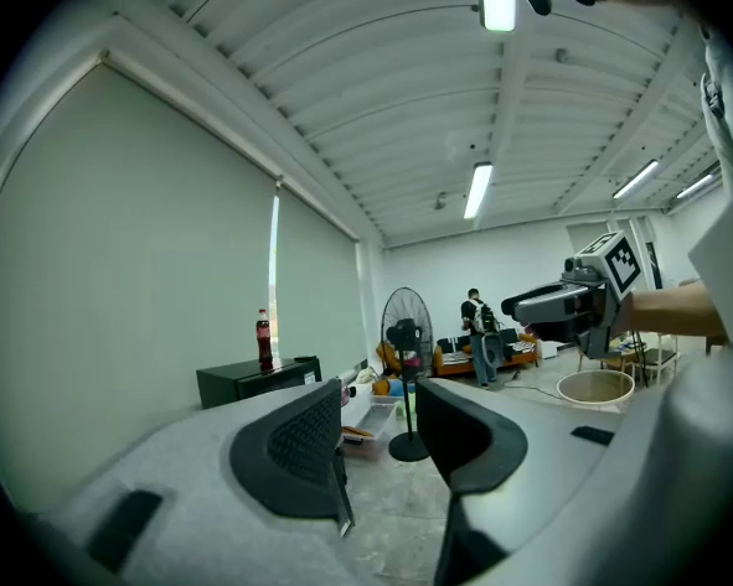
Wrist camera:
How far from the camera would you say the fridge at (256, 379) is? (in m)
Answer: 0.52
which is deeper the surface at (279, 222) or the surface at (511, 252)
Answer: surface at (511, 252)
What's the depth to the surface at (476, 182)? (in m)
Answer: 1.66
